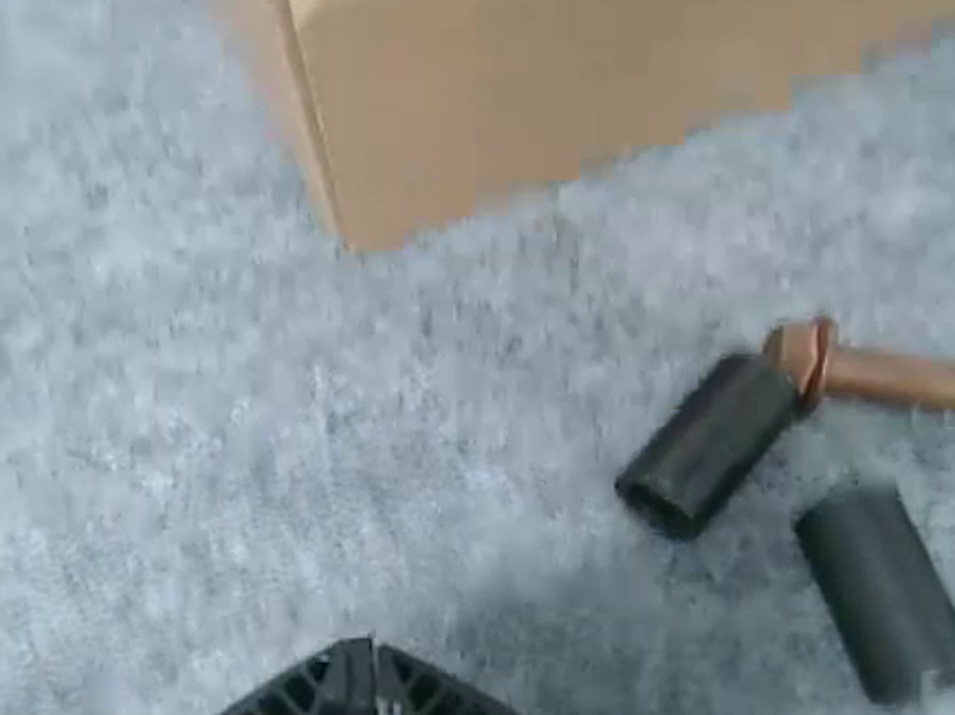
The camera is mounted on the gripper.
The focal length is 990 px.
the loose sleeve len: 0.035 meters
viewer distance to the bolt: 0.182 meters
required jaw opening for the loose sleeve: 0.017 meters
